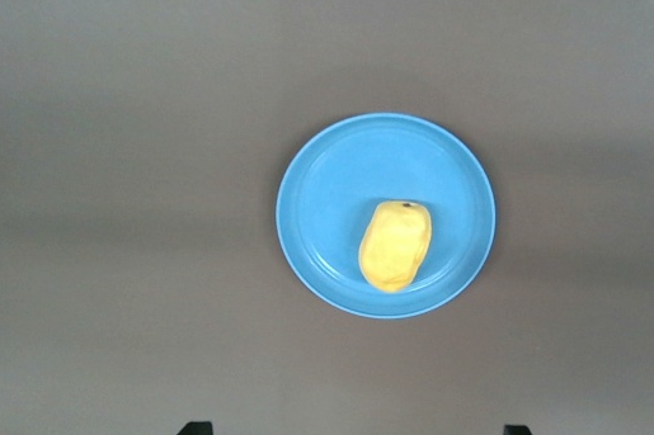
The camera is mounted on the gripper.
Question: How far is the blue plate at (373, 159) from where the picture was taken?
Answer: 436 mm

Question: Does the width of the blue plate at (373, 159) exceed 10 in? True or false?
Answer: false

